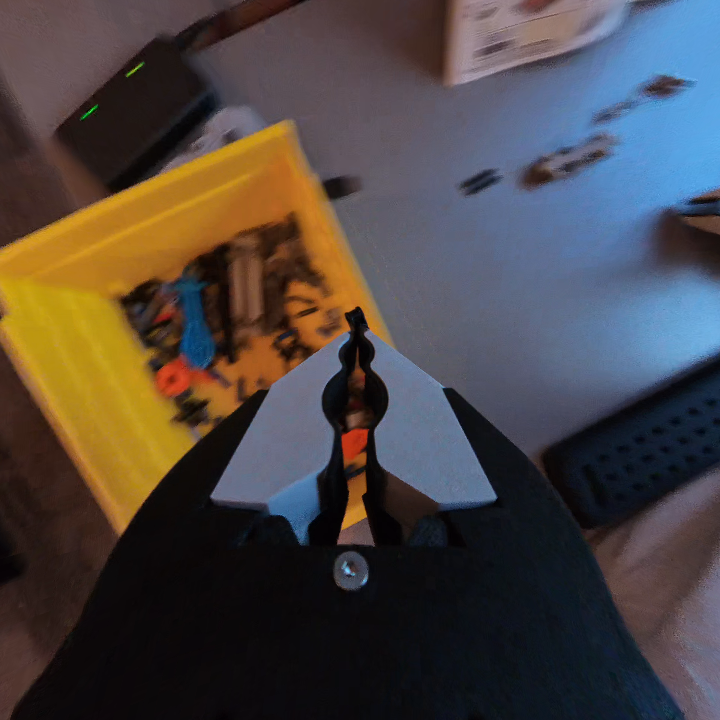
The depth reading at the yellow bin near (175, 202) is 0.206m.
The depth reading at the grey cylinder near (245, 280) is 0.280m.
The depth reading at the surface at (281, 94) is 0.280m.
